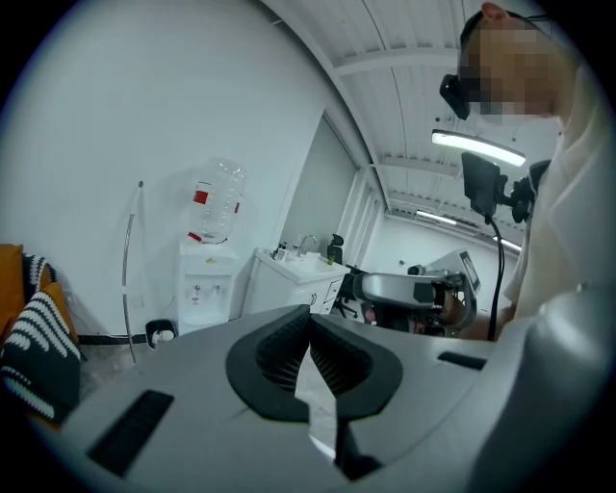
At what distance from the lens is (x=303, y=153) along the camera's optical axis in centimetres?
129.6

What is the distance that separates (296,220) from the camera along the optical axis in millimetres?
1708

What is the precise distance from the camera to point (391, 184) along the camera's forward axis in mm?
3529

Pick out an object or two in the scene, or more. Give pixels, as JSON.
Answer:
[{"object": "ceiling lamp", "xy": [477, 147]}]

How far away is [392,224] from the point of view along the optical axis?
5058 millimetres

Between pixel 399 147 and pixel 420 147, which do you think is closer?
pixel 420 147

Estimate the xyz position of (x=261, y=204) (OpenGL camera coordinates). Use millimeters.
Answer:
(-382, 310, -1126)

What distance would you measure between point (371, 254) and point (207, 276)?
5.200 meters

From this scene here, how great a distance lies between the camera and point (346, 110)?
154.6cm

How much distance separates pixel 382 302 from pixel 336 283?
153.9 centimetres

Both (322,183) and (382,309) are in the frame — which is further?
(322,183)

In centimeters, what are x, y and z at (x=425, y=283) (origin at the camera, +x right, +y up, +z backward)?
(11.9, -4.1, -12.1)

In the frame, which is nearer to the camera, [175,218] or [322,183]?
[175,218]

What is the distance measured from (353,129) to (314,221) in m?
1.564

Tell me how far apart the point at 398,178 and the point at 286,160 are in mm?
3228

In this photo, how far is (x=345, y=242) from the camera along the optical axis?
9.153 ft

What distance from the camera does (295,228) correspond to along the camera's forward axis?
1727 mm

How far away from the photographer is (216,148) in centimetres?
72.3
